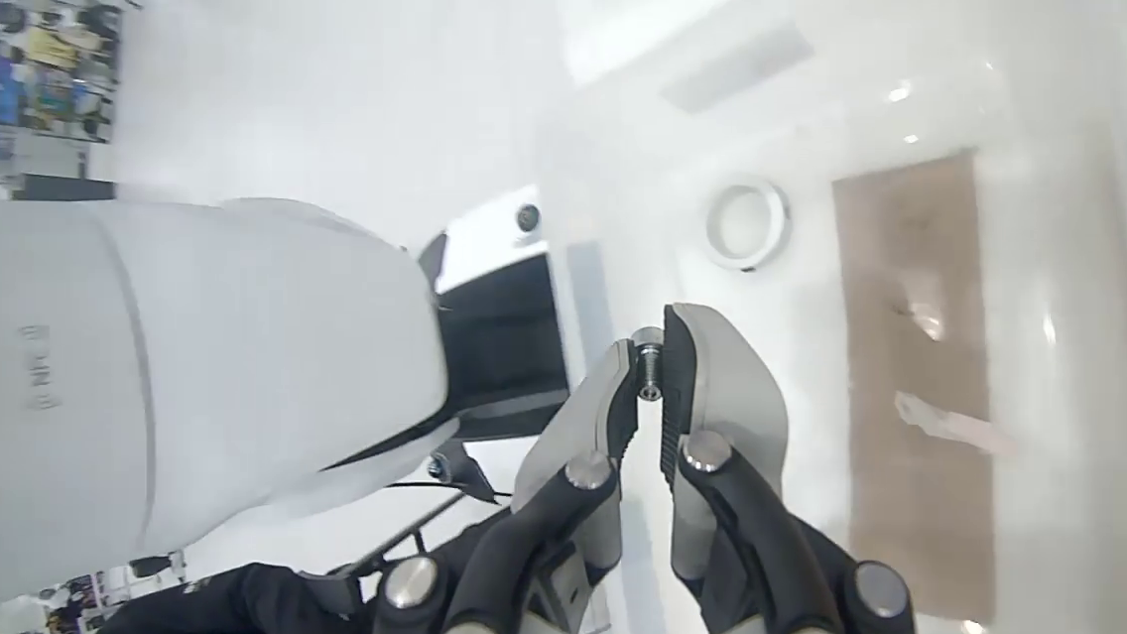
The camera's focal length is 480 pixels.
Prompt: A hand reaching in from which edge of the photo is less likely to knock the brown cardboard strip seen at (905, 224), left or right?
Response: left

Prompt: If this photo were printed as a transparency, would the brown cardboard strip appear on the right or left when viewed face-down?
Response: left

